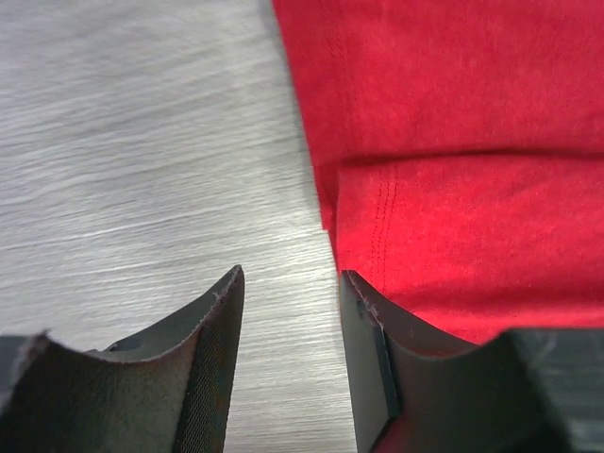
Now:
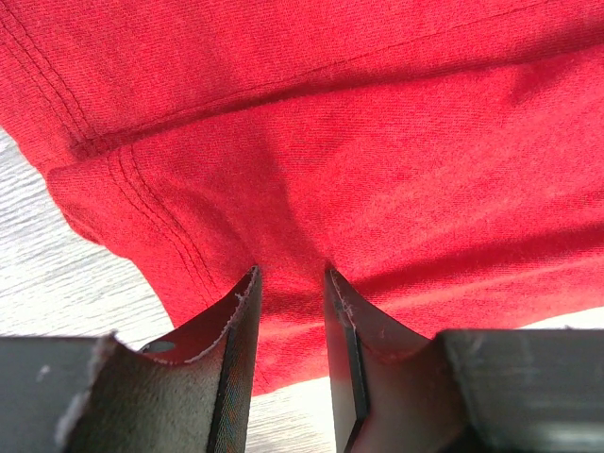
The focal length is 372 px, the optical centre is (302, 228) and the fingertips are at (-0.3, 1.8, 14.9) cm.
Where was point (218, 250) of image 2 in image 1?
[401, 248]
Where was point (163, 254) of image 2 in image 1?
[362, 243]
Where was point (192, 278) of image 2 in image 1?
[371, 266]
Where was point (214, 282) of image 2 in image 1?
[385, 273]
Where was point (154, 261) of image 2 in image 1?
[353, 247]
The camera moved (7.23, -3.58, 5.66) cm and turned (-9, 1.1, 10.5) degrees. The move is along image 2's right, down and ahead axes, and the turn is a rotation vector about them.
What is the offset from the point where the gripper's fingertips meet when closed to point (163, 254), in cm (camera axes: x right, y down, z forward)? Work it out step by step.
In image 1: (362, 243)
Lens distortion: small
With the camera's turn undone = (362, 243) rotated by (9, -1.1, -10.5) degrees = (352, 174)
Disparity in x = 352 - 163 = 189 px
Pixels from centre = 352 - 302 = 50 px
Depth = (focal length · move right - pixels from centre · move ahead) / disparity = (372 · 7.23 - 50 · 5.66) / 189 = (2689.56 - 283) / 189 = 2406.56 / 189 = 12.7 cm
Right of the camera = (x - centre x) · depth / focal length = (163 - 302) · 12.7 / 372 = -4.7 cm
Down from the camera = (y - centre y) · depth / focal length = (254 - 228) · 12.7 / 372 = 0.9 cm
Offset = (right, down, depth) - fingertips = (-4.7, 0.9, 12.7) - (-0.3, 1.8, 14.9) = (-4.4, -0.9, -2.2) cm
Would the fingertips close on that exact spot? no
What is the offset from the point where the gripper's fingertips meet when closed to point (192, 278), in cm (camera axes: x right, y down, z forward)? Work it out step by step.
In image 1: (371, 266)
Lens distortion: small
With the camera's turn undone = (371, 266) rotated by (9, -1.1, -10.5) degrees = (364, 195)
Disparity in x = 364 - 192 = 172 px
Pixels from centre = 364 - 302 = 62 px
Depth = (focal length · move right - pixels from centre · move ahead) / disparity = (372 · 7.23 - 62 · 5.66) / 172 = (2689.56 - 350.92) / 172 = 2338.64 / 172 = 13.6 cm
Right of the camera = (x - centre x) · depth / focal length = (192 - 302) · 13.6 / 372 = -4.0 cm
Down from the camera = (y - centre y) · depth / focal length = (278 - 228) · 13.6 / 372 = 1.8 cm
Offset = (right, down, depth) - fingertips = (-4.0, 1.8, 13.6) - (-0.3, 1.8, 14.9) = (-3.7, 0.0, -1.3) cm
Would the fingertips close on that exact spot? maybe
